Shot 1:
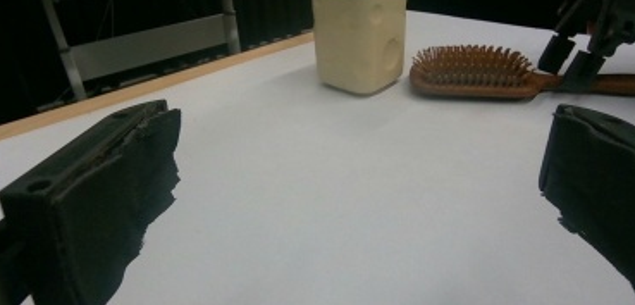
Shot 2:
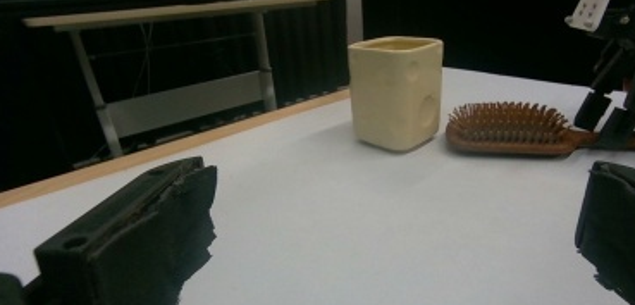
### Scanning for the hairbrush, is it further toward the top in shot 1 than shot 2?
yes

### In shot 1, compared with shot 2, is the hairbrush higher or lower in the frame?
higher

